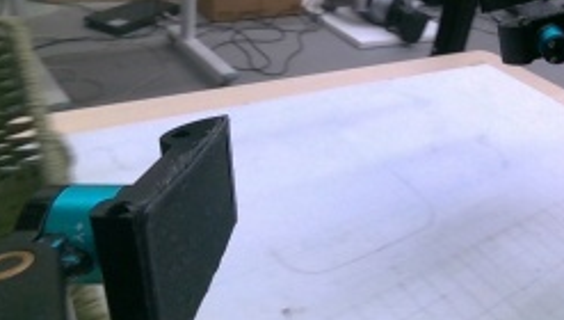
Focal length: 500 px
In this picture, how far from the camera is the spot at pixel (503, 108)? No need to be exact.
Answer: 23 in
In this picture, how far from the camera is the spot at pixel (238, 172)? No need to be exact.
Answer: 17 in
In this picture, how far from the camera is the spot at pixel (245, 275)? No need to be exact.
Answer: 13 in
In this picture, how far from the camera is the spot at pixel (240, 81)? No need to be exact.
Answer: 80 in
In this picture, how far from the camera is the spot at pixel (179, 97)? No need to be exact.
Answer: 22 in
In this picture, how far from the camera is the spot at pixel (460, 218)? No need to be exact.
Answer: 16 in
